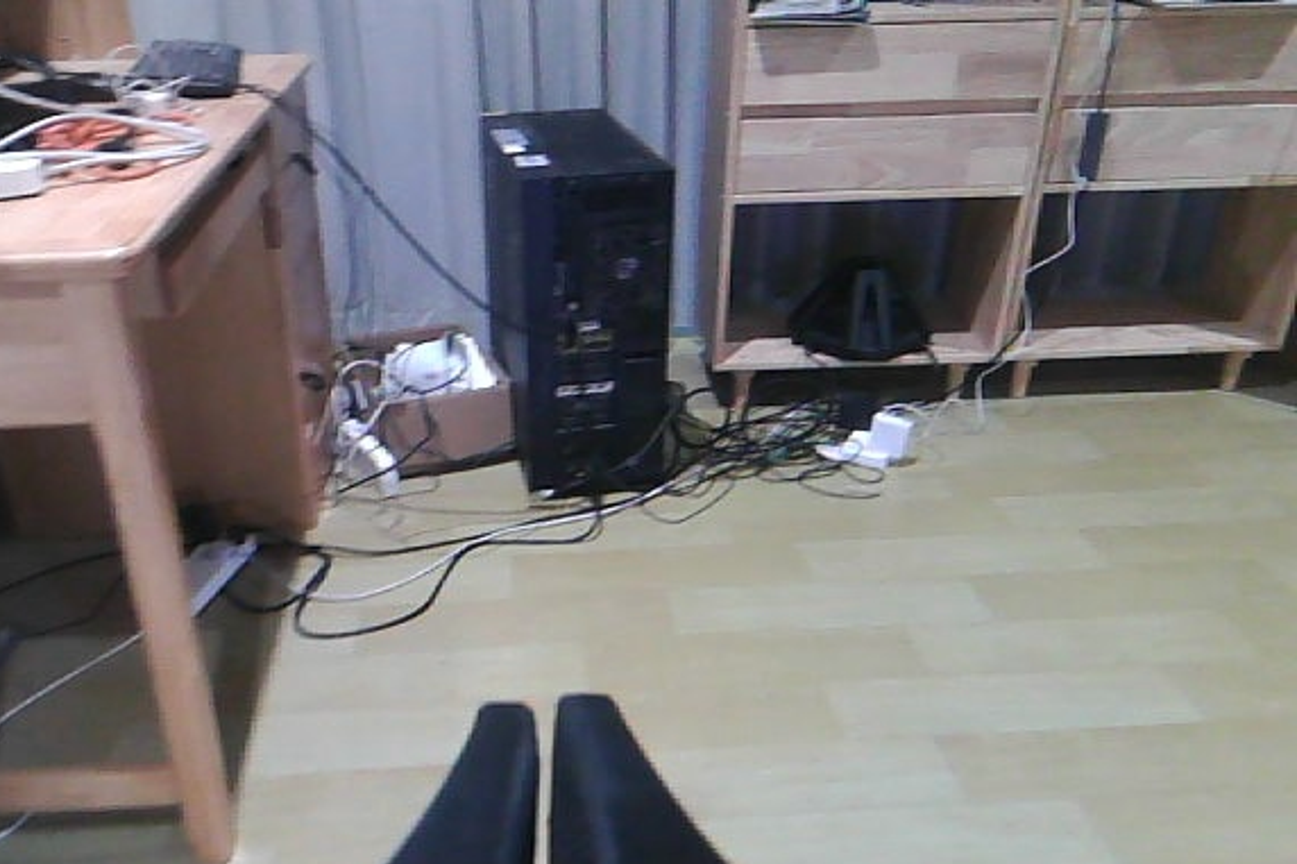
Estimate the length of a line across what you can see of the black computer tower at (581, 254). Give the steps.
Physical size ≈ 71.7 cm
Edge pixels: (575, 112), (592, 490)
Size in pixels = √((592 - 575)² + (490 - 112)²) = 378 px
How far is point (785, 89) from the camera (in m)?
2.040
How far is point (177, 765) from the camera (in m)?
1.239
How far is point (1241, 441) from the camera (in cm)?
218.9
